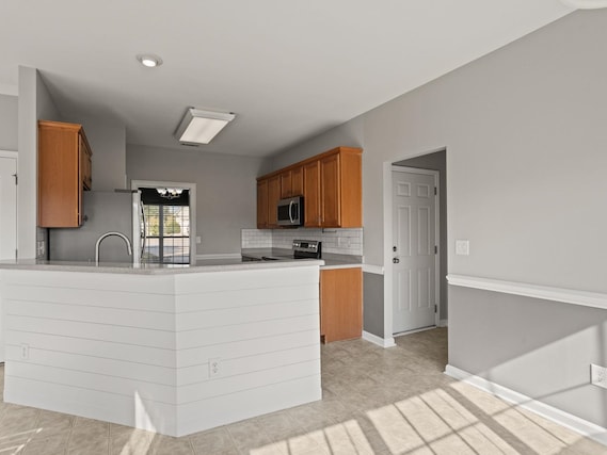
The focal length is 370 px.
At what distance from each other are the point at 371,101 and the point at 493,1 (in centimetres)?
177

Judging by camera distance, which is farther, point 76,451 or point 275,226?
point 275,226

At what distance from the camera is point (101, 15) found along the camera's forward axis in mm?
2334

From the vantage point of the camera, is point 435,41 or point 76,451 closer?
point 76,451

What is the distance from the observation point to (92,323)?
2473mm

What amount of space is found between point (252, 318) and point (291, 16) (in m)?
2.00

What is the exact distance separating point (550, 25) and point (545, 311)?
192cm

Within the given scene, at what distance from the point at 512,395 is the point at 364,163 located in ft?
8.87

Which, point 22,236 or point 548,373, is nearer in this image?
point 548,373

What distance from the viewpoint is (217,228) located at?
6.34 m

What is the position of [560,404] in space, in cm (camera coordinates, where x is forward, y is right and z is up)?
(244, 168, -116)

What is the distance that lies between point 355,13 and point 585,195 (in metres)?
1.83

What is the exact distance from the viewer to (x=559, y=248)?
2.45m

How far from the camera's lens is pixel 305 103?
4.01m

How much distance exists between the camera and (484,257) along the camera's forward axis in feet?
9.67

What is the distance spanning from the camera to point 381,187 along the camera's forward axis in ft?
13.5

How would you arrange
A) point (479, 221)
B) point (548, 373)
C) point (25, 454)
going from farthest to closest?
point (479, 221) > point (548, 373) > point (25, 454)

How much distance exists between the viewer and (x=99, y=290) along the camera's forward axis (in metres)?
2.45

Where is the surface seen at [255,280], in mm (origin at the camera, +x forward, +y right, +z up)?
(2543, -331, -366)

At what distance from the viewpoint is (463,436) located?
230 cm

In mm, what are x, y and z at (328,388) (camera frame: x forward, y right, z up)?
(2981, 196, -1293)

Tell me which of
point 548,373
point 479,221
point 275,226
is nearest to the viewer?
point 548,373

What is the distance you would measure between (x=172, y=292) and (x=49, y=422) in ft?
4.09
